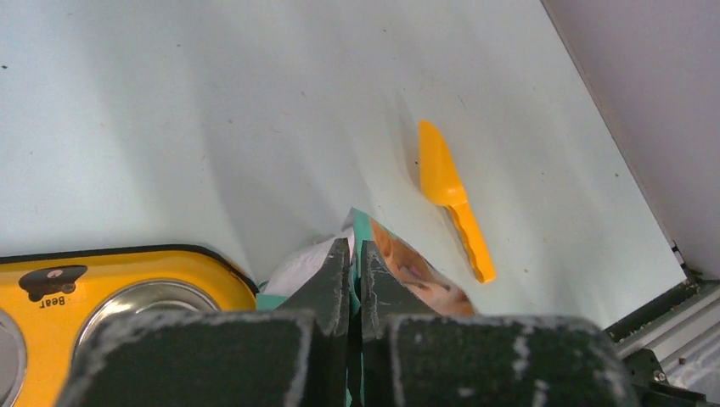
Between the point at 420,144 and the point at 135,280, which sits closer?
the point at 135,280

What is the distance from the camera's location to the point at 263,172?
18.26 inches

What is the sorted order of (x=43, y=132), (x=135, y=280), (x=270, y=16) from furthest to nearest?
(x=270, y=16)
(x=43, y=132)
(x=135, y=280)

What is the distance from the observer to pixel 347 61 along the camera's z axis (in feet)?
1.741

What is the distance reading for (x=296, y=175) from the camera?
473 millimetres

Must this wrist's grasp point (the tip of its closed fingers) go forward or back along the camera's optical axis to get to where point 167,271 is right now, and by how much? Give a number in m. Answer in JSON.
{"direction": "forward", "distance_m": 0.237}

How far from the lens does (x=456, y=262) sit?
496 millimetres

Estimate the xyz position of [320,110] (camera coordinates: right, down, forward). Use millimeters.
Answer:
(-58, -128, 502)

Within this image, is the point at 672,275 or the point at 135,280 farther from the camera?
the point at 672,275

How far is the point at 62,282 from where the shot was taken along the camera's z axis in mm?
358

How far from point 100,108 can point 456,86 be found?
48.3 cm

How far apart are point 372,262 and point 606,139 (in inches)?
25.80

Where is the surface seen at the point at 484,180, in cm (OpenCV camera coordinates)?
(17.9, -3.5, 53.7)

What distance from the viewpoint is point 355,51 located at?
0.538m

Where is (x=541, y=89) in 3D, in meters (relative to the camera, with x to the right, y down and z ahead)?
(0.297, -0.191, 0.605)

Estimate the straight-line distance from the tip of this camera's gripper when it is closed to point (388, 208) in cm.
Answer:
34.4

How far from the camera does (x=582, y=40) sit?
26.74 inches

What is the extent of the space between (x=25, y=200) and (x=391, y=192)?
16.54 inches

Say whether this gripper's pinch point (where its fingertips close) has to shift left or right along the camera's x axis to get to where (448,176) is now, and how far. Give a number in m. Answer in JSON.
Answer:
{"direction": "right", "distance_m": 0.110}

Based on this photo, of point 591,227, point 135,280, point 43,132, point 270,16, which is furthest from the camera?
point 591,227

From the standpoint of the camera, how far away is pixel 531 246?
0.530 metres

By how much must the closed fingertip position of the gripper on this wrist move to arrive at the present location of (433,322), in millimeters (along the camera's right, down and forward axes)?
(8, -8, -115)

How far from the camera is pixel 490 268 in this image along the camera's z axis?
484 mm

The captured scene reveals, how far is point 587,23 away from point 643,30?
98mm

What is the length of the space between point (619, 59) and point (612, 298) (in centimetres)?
41.2

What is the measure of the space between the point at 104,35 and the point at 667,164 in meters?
0.874

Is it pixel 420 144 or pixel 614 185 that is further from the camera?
pixel 614 185
